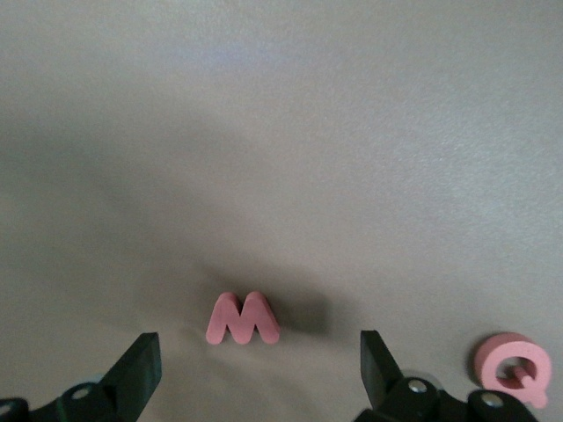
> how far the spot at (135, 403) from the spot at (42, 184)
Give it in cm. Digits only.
11.7
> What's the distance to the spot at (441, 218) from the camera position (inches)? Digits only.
6.3
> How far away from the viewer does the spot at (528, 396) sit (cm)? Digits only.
16.4
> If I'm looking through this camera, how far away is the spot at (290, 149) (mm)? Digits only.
160
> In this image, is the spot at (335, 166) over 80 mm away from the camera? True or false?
True
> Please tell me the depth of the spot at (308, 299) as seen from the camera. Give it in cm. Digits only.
17.1
